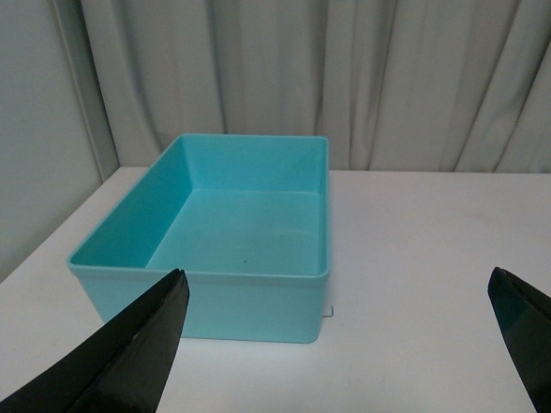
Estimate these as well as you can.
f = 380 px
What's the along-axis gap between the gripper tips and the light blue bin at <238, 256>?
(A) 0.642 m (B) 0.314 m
B
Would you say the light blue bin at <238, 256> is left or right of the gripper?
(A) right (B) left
B
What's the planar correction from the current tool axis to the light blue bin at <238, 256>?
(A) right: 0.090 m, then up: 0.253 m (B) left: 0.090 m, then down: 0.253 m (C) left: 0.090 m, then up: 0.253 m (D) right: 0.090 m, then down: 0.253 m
B
